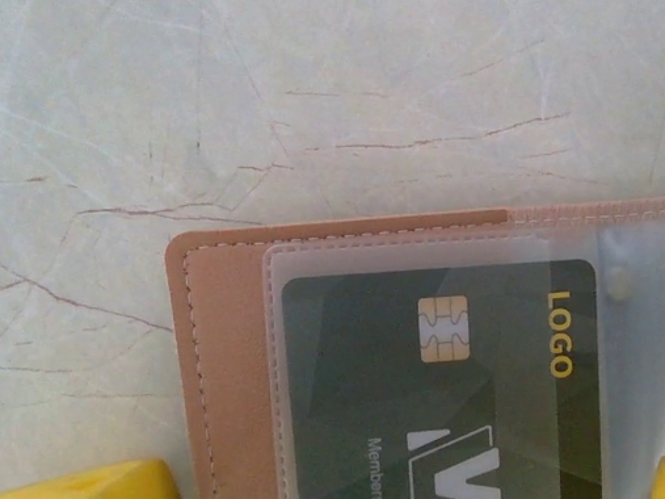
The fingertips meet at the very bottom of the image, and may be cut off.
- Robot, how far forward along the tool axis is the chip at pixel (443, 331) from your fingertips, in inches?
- Roughly 0.4 inches ahead of the tips.
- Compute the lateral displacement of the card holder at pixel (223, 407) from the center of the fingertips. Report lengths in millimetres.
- It's 34 millimetres to the left.
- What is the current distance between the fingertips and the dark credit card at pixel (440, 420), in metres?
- 0.014 metres.
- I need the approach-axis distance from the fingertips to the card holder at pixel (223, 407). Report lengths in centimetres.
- 0.6 centimetres in the pointing direction.
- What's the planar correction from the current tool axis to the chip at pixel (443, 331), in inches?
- Go 0.2 inches to the right and 1.0 inches up.
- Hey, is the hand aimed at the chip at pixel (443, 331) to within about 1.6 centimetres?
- No.
